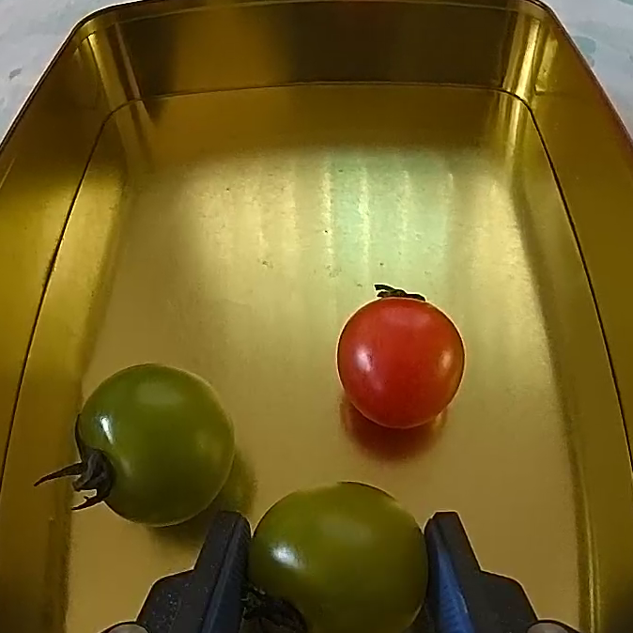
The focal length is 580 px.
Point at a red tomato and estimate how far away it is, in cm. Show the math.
Location: (399, 358)
Endpoints: (347, 324), (452, 399)
Size in pixels = √((452 - 347)² + (399 - 324)²) = 129 px
Actual size ≈ 3.1 cm
Distance = focal length × actual size / size in pixels = 580 × 3.1 / 129 = 13.9 cm
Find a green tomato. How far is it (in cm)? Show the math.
Location: (342, 553)
Endpoints: (295, 609), (402, 509)
Size in pixels = √((402 - 295)² + (609 - 509)²) = 146 px
Actual size ≈ 2.8 cm
Distance = focal length × actual size / size in pixels = 580 × 2.8 / 146 = 11.1 cm
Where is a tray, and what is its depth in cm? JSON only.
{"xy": [211, 176], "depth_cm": 19.3}
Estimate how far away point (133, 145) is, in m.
0.20
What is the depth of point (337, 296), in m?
0.17
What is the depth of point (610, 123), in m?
0.14
